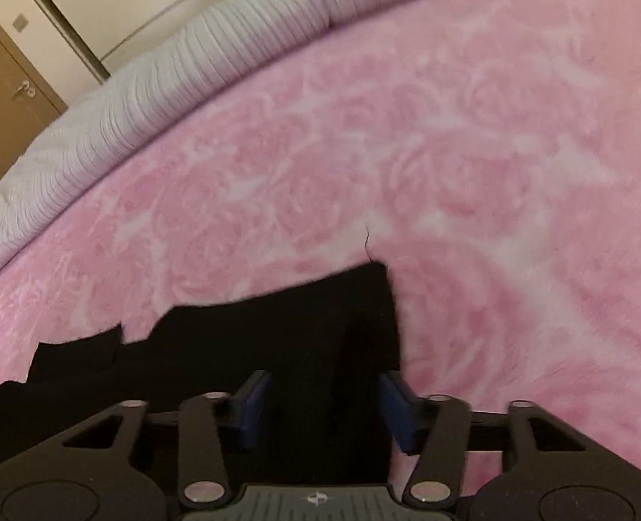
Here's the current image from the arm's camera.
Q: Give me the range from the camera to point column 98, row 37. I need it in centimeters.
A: Somewhere near 154 centimeters.
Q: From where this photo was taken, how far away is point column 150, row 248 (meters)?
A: Approximately 0.42 meters.
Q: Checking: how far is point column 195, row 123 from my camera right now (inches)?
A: I'd say 25 inches.
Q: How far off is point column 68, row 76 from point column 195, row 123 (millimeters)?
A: I get 1766 millimeters.
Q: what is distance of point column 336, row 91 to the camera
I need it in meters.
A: 0.45 meters from the camera.
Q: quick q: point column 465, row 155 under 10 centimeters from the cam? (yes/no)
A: no
